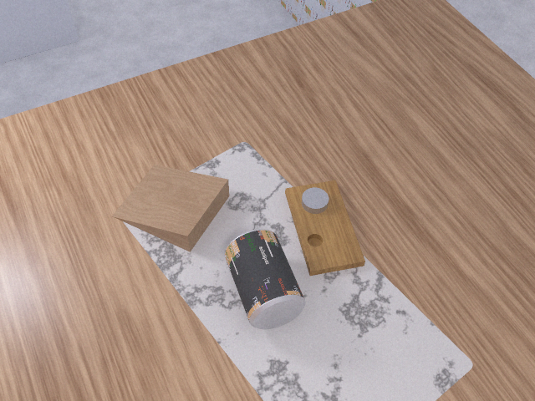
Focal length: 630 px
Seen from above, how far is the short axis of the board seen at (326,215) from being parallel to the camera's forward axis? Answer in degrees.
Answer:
78
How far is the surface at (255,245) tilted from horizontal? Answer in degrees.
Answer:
2
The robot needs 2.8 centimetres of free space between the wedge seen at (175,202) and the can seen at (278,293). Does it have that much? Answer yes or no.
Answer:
Yes.
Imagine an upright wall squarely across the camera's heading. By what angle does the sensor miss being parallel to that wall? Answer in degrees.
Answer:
53
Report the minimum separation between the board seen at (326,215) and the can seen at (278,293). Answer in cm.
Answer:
3.5
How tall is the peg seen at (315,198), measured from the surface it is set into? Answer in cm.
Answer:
1.2
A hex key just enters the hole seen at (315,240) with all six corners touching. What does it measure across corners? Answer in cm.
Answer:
2.2
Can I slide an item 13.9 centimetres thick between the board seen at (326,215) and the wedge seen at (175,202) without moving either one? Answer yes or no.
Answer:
No.
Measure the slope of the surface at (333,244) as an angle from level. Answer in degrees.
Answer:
0
